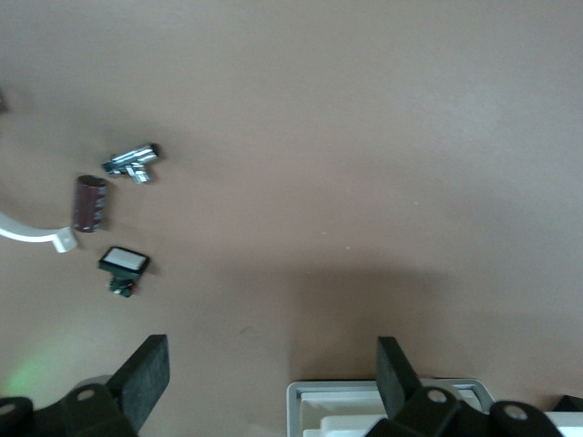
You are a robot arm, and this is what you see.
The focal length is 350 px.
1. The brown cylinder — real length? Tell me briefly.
close to 0.065 m
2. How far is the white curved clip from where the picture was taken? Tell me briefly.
Maybe 0.415 m.
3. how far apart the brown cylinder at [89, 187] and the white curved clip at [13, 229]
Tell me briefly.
It's about 0.123 m.
